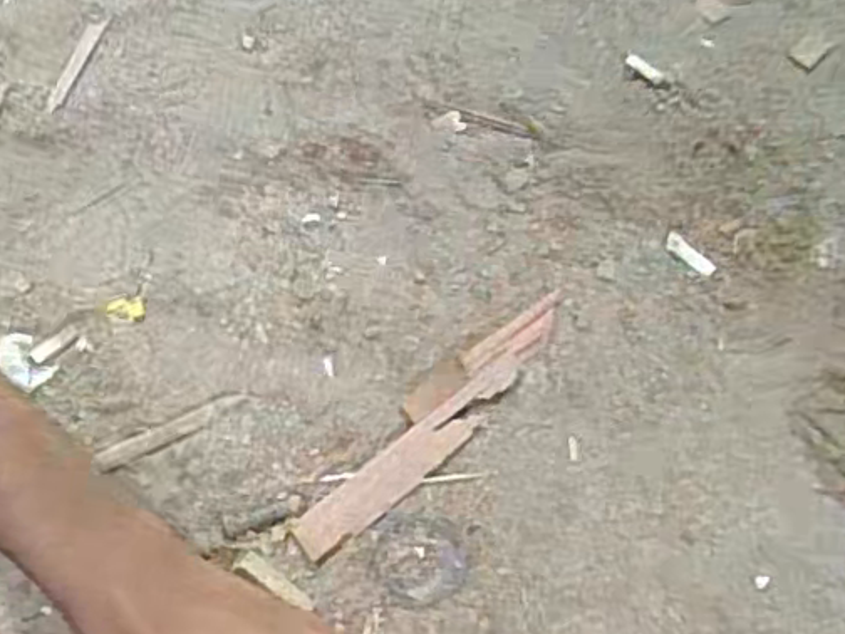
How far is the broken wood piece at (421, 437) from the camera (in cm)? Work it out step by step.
Edges: (558, 298), (303, 556)
Physical size ≈ 18.8 cm
Size in the image = √((558 − 303)² + (556 − 298)²) = 363 px
Focal length ≈ 960 px
Depth = focal length × physical size / size in the image = 960 × 18.8 / 363 = 49.7 cm
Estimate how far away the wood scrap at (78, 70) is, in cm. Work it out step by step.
Edges: (101, 18), (49, 114)
Physical size ≈ 6.8 cm
Size in the image = √((101 − 49)² + (114 − 18)²) = 109 px
Depth = focal length × physical size / size in the image = 960 × 6.8 / 109 = 59.9 cm
